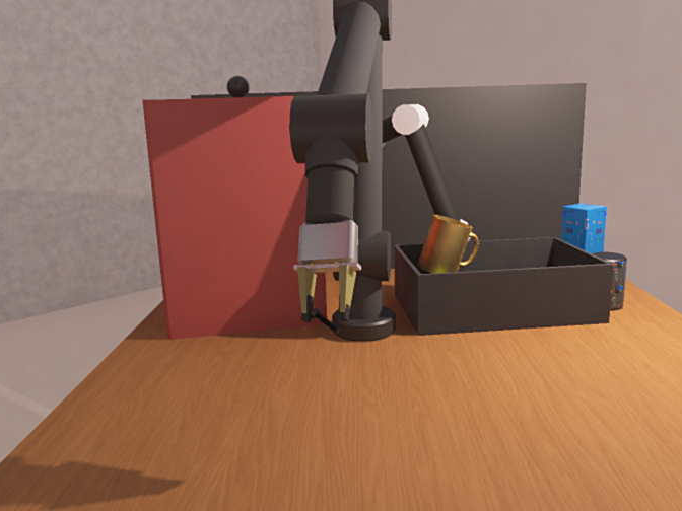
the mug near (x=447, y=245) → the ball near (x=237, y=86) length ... 52.7 centimeters.
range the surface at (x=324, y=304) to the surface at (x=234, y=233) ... 23.0 centimeters.
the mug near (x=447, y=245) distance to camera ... 127.2 centimeters.
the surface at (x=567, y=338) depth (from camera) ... 112.2 centimeters.
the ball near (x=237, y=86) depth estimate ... 115.7 centimeters.
